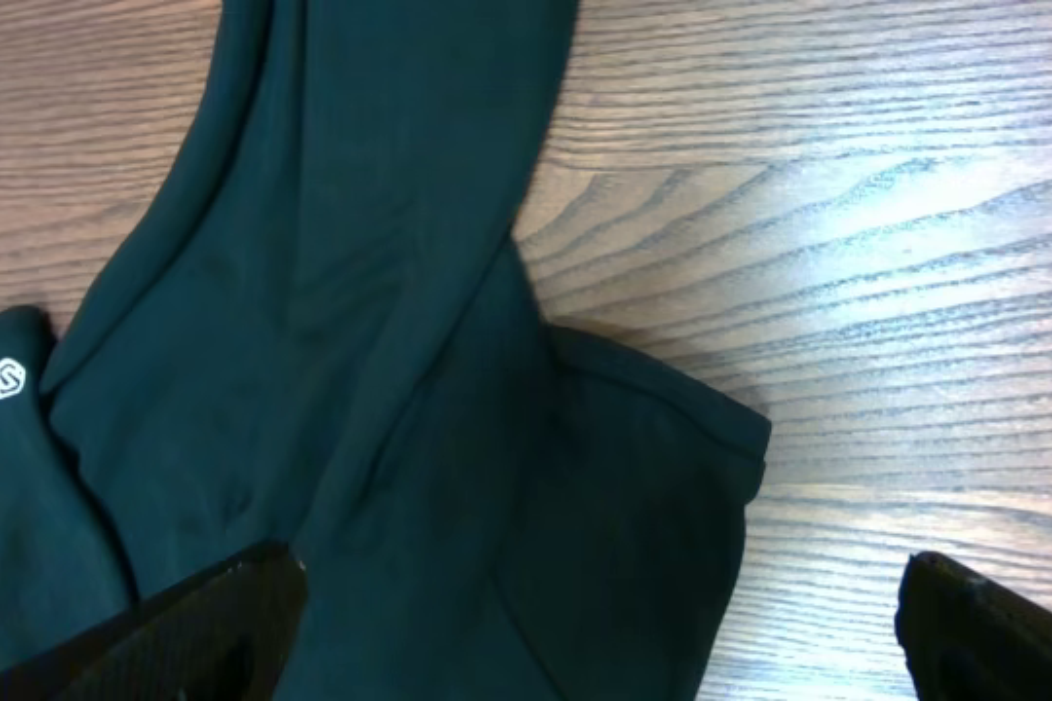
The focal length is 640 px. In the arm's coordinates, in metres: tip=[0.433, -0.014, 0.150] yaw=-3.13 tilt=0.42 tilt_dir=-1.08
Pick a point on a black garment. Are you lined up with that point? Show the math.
Black garment: pixel (312, 388)
Where the gripper would land: (677, 411)
Offset right in the image ≈ -0.143 m
Offset up in the image ≈ 0.005 m
Image right, in the arm's axes = (cos(yaw), sin(yaw)) = (cos(-3.13), sin(-3.13)) = (-1.000, -0.012)
Image up, in the arm's axes = (-sin(yaw), cos(yaw)) = (0.012, -1.000)
Move = offset right × image right + offset up × image up = -0.143 × (-1.000, -0.012) + 0.005 × (0.012, -1.000) = (0.143, -0.003) m
Goal = tip + move = (0.433, -0.014) + (0.143, -0.003) = (0.576, -0.017) m
Length of the move = √(0.143² + (-0.003)²) = 0.143 m
Lined up (within 0.02 m)? 0.143 ≥ 0.02, so no
